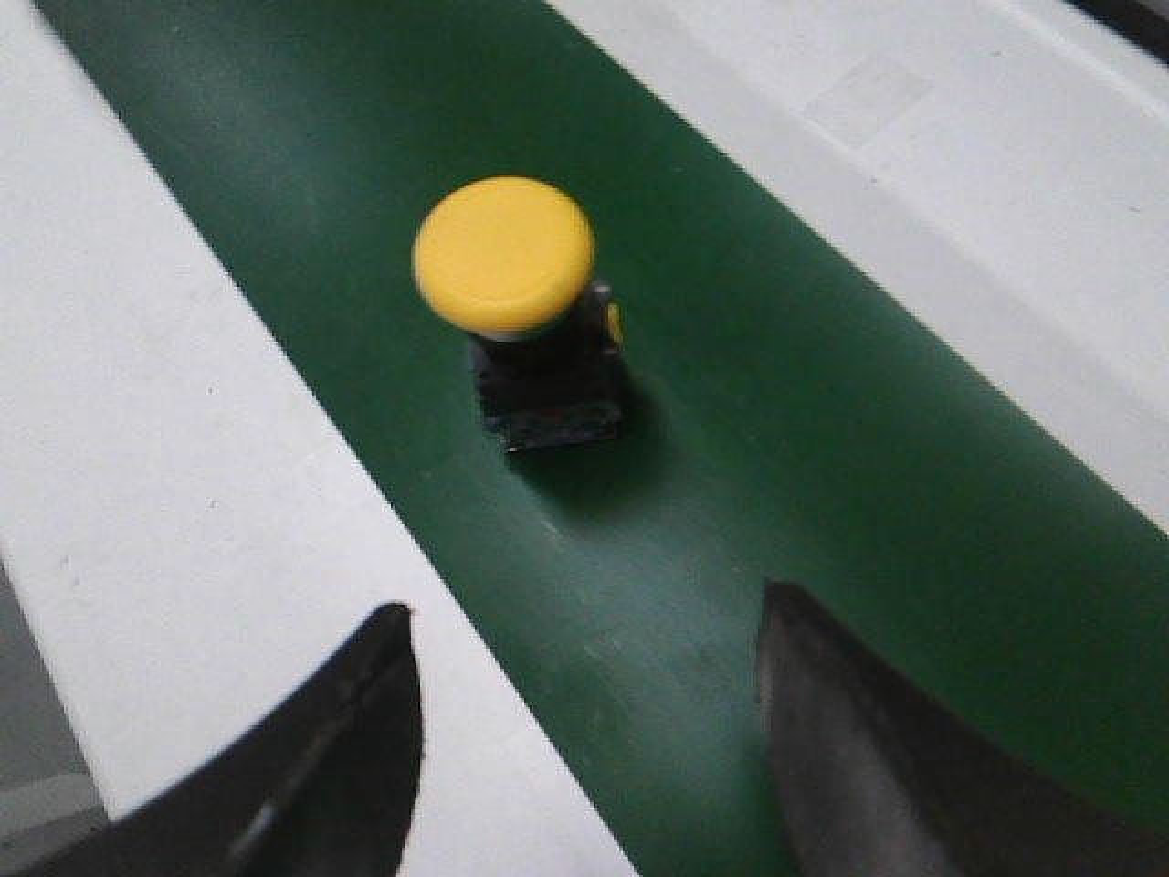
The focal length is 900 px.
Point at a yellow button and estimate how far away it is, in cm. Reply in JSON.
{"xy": [505, 247], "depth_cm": 19.1}
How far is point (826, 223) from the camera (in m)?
0.34
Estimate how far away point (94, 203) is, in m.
0.40
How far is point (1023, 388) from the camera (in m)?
0.31
